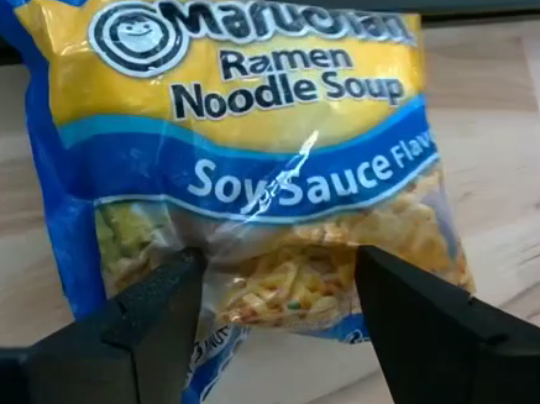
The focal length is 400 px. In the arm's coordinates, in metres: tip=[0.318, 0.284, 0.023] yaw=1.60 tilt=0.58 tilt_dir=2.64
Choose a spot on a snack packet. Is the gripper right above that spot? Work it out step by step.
Snack packet: pixel (230, 135)
Where the gripper would land: (280, 262)
Gap right in the picture ≈ -0.018 m
Gap up in the picture ≈ 0.031 m
Picture right, in the arm's axes = (cos(yaw), sin(yaw)) = (cos(1.60), sin(1.60)) = (-0.029, 1.000)
Picture up, in the arm's axes = (-sin(yaw), cos(yaw)) = (-1.000, -0.029)
Move = gap right × picture right + gap up × picture up = -0.018 × (-0.029, 1.000) + 0.031 × (-1.000, -0.029) = (-0.030, -0.019) m
Goal = tip + move = (0.318, 0.284) + (-0.030, -0.019) = (0.288, 0.265) m
Distance to move = √((-0.030)² + (-0.019)²) = 0.036 m
Lined up (within 0.02 m)? 0.036 ≥ 0.02, so no
